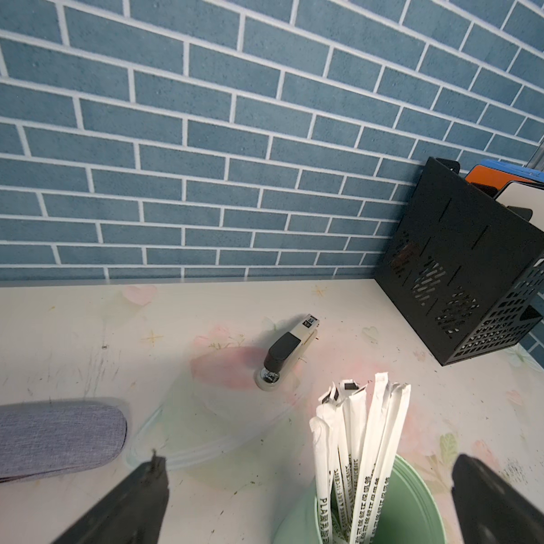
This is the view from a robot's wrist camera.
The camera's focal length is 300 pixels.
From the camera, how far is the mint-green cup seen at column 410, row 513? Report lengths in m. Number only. 0.239
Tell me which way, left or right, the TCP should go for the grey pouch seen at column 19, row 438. left
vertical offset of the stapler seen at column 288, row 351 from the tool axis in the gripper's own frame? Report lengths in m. down: 0.177
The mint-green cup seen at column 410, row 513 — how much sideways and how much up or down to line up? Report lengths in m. right: 0.080, then down: 0.165
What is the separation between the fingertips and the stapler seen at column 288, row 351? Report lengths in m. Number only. 0.336
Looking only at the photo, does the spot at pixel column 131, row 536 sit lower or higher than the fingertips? lower
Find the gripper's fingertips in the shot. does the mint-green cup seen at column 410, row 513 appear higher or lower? lower
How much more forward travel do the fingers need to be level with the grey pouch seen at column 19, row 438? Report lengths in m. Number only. 0.145
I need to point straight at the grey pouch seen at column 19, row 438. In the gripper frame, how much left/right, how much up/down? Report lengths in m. left: 0.286, then down: 0.168
